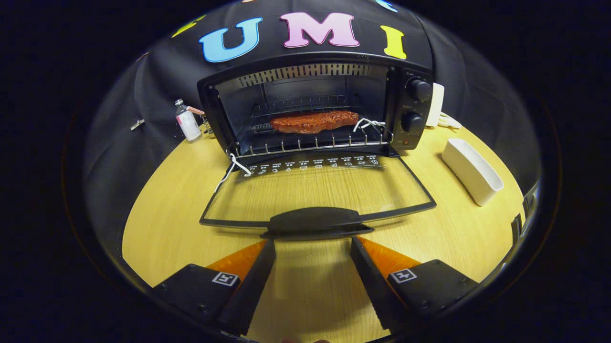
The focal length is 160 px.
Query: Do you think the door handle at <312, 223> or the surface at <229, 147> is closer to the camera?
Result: door handle at <312, 223>
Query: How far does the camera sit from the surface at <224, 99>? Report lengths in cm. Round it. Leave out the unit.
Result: 18
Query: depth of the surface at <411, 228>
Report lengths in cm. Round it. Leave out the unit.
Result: 14
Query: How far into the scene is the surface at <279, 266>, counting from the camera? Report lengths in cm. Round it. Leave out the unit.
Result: 13
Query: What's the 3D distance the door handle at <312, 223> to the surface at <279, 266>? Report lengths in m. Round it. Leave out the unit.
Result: 0.07
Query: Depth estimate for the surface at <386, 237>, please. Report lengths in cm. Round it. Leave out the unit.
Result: 14
